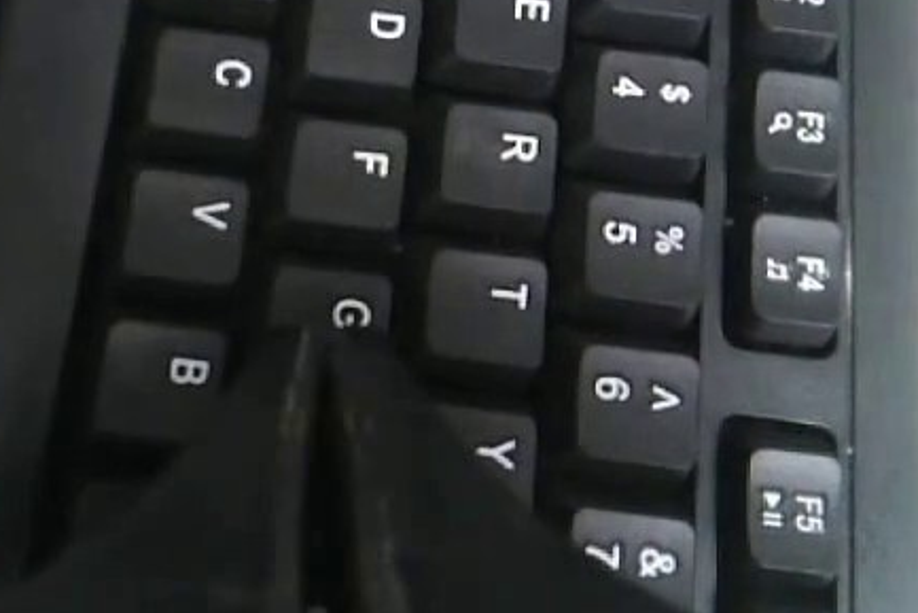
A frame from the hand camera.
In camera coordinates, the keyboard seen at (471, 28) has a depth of 5.3in.
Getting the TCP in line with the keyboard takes 0.8in to the right and 1.7in up.
